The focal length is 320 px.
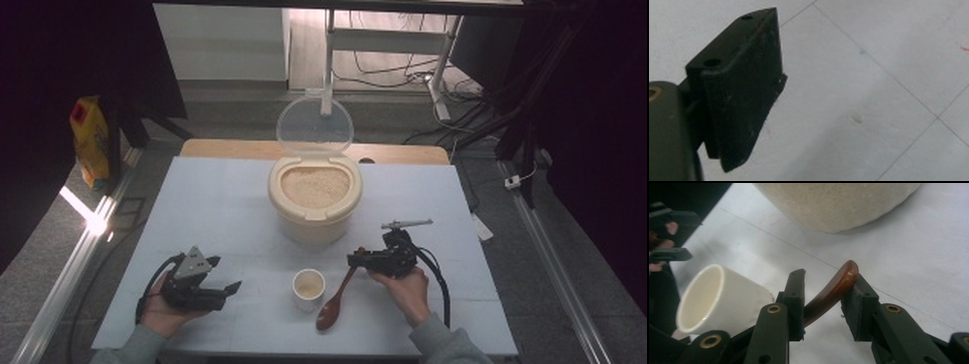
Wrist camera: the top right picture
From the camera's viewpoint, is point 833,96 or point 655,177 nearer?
point 655,177

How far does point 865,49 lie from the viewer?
15.9cm

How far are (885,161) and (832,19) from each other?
8.0cm

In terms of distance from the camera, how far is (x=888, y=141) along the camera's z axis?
14.0 centimetres

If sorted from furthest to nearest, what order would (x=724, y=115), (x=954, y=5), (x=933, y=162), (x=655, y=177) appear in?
(x=954, y=5) → (x=933, y=162) → (x=724, y=115) → (x=655, y=177)

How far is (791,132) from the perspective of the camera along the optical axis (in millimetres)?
149

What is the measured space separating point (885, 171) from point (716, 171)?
0.073m

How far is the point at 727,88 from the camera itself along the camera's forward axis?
0.078m

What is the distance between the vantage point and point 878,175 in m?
0.135

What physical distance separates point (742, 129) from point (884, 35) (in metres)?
0.102

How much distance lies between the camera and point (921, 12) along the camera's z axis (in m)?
0.163

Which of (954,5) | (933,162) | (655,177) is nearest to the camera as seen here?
(655,177)

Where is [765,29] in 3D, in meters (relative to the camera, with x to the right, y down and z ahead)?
(-0.013, -0.018, 0.096)

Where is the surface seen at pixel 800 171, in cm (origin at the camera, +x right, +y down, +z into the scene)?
(-0.3, 3.5, 14.2)

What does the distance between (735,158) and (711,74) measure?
23 millimetres

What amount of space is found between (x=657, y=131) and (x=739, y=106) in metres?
0.019

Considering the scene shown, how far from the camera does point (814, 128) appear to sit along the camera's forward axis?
148 millimetres

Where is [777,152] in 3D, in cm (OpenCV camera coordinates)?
(-1.3, 2.7, 14.7)

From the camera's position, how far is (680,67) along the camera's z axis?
0.173 m

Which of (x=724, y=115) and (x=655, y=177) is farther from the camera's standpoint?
(x=724, y=115)

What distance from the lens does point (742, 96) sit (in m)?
0.084

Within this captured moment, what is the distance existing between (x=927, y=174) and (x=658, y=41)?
0.153 metres

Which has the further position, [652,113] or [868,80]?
[868,80]
